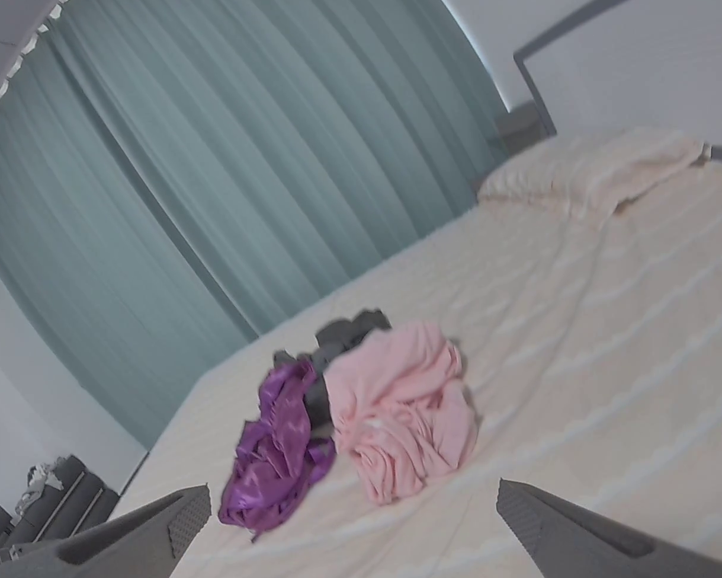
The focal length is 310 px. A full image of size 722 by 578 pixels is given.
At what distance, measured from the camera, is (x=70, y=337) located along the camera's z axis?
5.403 ft

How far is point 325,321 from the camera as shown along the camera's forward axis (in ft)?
3.286

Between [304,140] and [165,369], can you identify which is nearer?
[304,140]

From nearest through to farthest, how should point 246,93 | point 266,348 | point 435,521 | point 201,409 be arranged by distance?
point 435,521, point 201,409, point 266,348, point 246,93

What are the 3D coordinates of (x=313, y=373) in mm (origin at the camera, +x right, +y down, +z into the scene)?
(-81, 143, 507)

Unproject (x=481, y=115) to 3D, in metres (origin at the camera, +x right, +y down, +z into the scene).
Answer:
(0.611, -0.894, 1.433)

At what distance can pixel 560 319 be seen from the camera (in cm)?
39.5

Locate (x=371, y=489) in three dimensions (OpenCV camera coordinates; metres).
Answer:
(0.014, 0.219, 0.293)

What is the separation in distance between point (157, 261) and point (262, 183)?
0.759 metres

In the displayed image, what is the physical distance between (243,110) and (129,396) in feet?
6.776

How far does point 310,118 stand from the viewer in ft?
4.446

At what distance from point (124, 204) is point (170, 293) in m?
0.573

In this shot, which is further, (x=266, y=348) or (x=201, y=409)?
(x=266, y=348)

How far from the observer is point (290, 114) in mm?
1343

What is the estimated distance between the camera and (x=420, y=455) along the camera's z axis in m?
0.315

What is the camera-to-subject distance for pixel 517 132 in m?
1.293

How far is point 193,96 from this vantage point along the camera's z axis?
1.280 metres

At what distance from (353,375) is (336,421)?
0.067 metres

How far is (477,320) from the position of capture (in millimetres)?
518

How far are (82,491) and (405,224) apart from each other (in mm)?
2684

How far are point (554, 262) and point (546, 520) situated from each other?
57.1cm

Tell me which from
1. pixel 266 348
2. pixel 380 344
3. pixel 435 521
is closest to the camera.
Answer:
pixel 435 521

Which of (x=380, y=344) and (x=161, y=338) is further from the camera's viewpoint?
(x=161, y=338)
